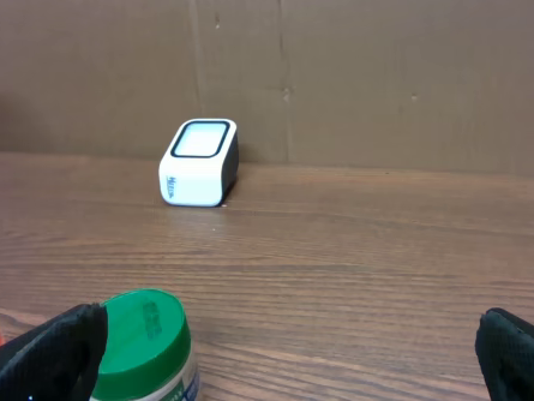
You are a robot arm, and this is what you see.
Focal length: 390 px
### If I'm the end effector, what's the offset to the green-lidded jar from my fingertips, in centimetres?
Left: 8.0 centimeters, down: 10.9 centimeters, forward: 7.9 centimeters

